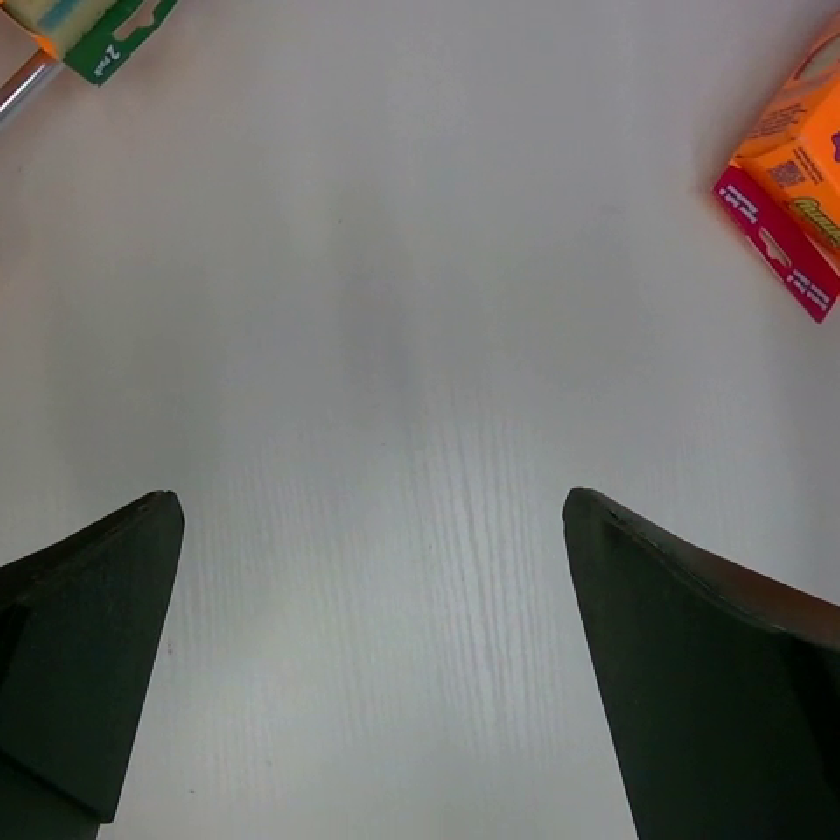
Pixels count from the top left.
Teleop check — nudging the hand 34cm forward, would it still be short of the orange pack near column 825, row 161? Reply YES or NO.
NO
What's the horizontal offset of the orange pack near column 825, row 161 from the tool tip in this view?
21.2cm to the right
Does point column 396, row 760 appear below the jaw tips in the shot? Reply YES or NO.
YES
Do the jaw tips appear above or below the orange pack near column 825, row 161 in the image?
below
